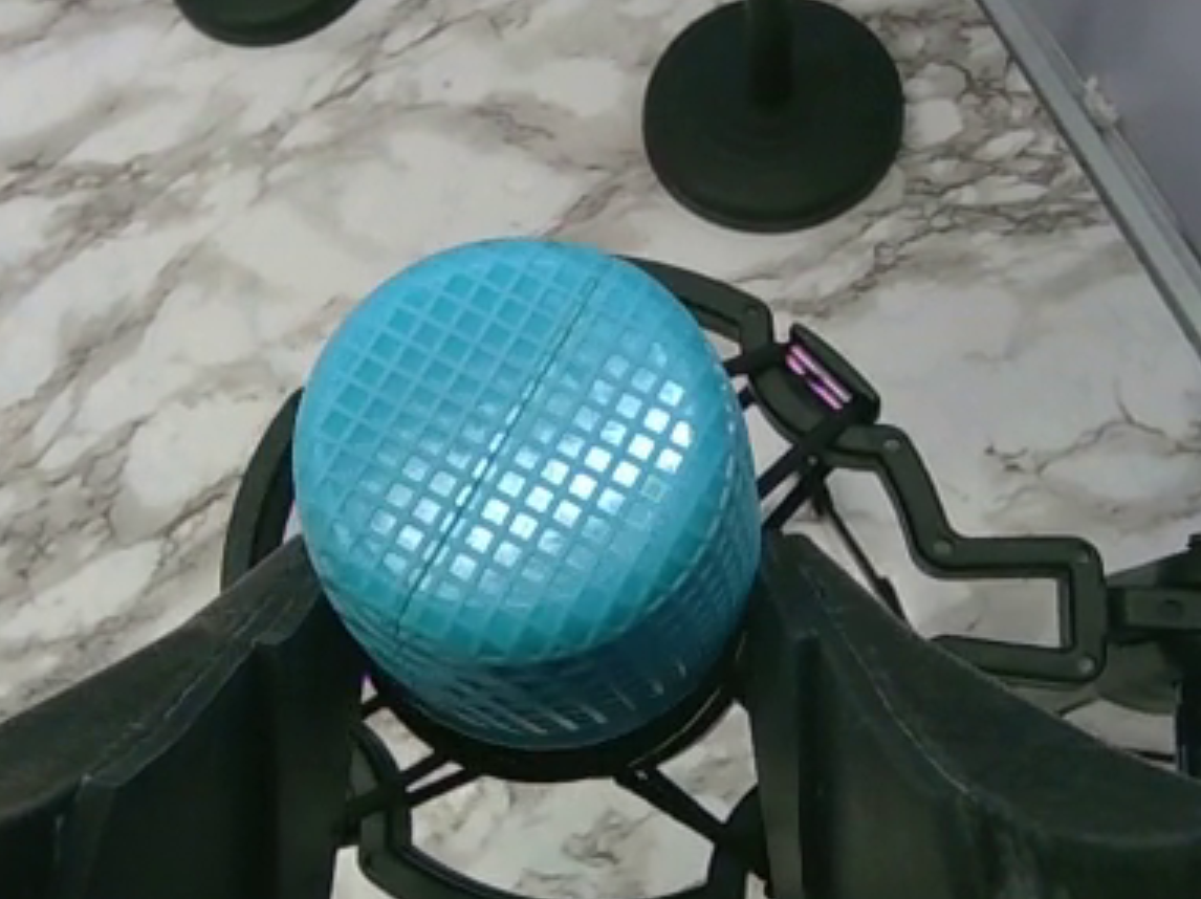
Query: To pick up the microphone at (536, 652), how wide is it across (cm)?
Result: 3.9 cm
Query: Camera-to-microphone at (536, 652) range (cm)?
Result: 10.0 cm
